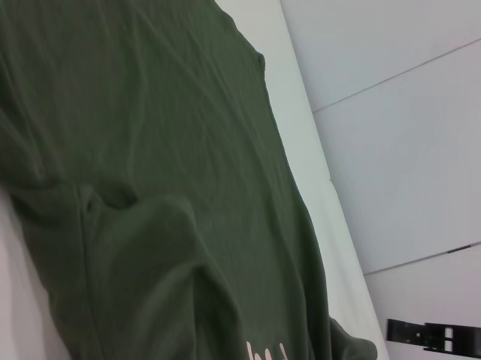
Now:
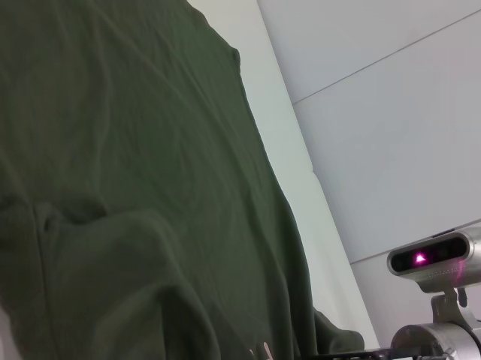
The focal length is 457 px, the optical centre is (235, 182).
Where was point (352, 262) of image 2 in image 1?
[365, 274]
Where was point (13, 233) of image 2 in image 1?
[58, 211]
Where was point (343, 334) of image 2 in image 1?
[357, 342]
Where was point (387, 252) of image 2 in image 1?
[400, 265]
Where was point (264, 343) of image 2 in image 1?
[280, 343]
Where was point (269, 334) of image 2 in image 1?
[286, 336]
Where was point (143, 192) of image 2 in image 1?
[173, 185]
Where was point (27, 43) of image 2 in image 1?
[72, 32]
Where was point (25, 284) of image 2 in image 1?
[67, 261]
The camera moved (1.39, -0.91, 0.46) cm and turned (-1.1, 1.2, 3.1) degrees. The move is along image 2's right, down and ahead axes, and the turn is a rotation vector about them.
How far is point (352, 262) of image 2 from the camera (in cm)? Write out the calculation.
Same point in image 1: (365, 274)
Lens distortion: small
With the camera's turn undone = (365, 274) rotated by (1.1, -1.2, -3.1) degrees = (359, 258)
Shift in x = 359 − 352 = 7 px, too small to triangulate
Estimated depth ≈ 91.9 cm
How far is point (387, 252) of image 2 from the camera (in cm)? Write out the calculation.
Same point in image 1: (400, 265)
Lens distortion: small
With the camera's turn undone = (400, 265) rotated by (1.1, -1.2, -3.1) degrees = (393, 247)
Shift in x = 393 − 387 = 6 px, too small to triangulate
Estimated depth ≈ 89.2 cm
